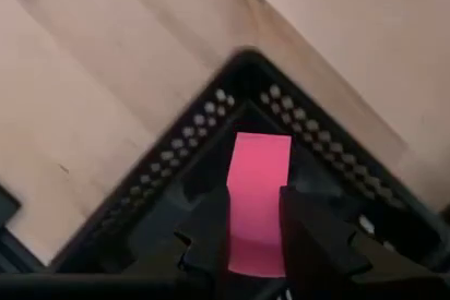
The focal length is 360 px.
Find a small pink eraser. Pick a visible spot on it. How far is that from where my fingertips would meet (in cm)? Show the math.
Where the fingertips would meet: at (257, 201), depth ≈ 10.9 cm
Small pink eraser: at (259, 170), depth ≈ 10.9 cm
Ahead = object depth - fingertip depth = 10.9 - 10.9 = 0.0 cm
Right of the fingertips ≈ 0.0 cm
Down from the fingertips ≈ -0.9 cm
Distance = sqrt(ahead^2 + right^2 + down^2) = sqrt(0.0^2 + 0.0^2 + (-0.9)^2) = 0.9 cm
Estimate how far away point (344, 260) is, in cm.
6.5
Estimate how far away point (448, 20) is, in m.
0.172
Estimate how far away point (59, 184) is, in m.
0.197
